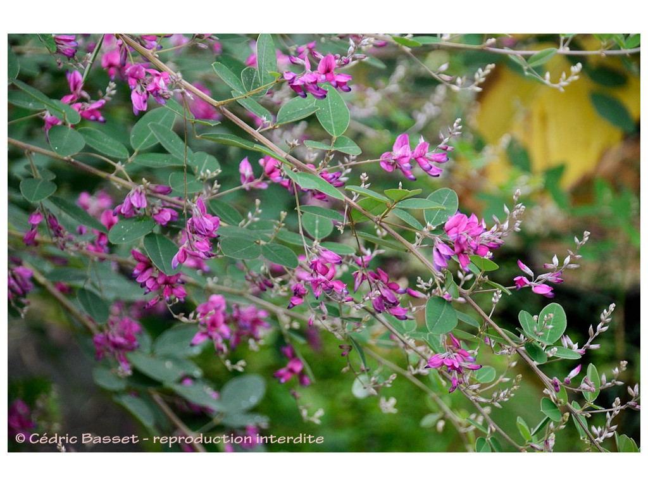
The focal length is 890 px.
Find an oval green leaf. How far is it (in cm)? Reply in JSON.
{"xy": [333, 112], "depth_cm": 36.2}
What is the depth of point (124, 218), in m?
0.383
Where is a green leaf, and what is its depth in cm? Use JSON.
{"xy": [50, 104], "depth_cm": 37.0}
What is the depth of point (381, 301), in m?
0.349
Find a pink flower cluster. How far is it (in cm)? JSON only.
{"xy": [228, 324], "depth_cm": 46.4}
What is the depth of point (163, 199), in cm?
38.2
